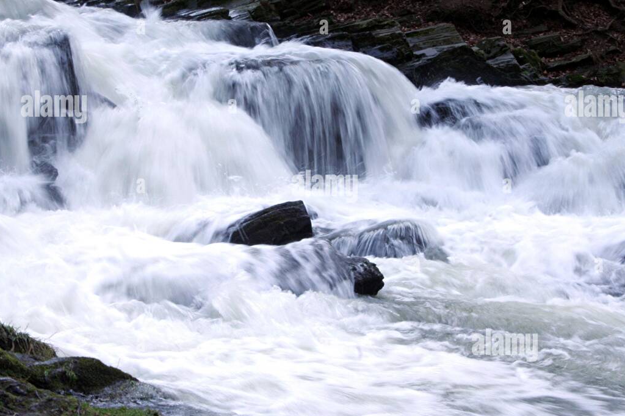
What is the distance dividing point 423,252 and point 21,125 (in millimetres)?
6120

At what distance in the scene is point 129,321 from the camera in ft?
22.9

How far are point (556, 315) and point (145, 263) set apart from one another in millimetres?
4070

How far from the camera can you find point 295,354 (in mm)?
6376

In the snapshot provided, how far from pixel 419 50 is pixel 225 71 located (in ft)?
14.1

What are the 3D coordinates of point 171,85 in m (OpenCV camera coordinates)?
(-2.35, -2.05, 13.66)

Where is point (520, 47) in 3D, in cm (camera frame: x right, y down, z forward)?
(449, -344, 1749)

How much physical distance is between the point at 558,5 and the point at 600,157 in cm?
764

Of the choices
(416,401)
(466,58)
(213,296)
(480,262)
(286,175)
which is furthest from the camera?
(466,58)

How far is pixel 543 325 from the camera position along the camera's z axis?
7433mm

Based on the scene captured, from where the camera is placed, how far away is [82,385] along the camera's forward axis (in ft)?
15.0

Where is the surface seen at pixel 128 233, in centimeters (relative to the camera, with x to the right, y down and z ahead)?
(-221, 30, 981)

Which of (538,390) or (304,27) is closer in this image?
(538,390)

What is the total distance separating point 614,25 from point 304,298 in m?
14.6

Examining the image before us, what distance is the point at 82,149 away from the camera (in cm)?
1201

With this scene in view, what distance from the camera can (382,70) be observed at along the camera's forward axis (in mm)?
14676

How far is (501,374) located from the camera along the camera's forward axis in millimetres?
6083

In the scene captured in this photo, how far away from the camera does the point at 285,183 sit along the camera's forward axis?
12652 millimetres

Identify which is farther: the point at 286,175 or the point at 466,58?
the point at 466,58

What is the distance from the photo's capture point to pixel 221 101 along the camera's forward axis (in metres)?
13.6

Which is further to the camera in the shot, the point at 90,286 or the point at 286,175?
the point at 286,175

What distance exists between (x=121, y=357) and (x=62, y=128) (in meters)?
6.98

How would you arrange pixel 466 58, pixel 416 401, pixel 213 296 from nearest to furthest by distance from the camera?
pixel 416 401 → pixel 213 296 → pixel 466 58
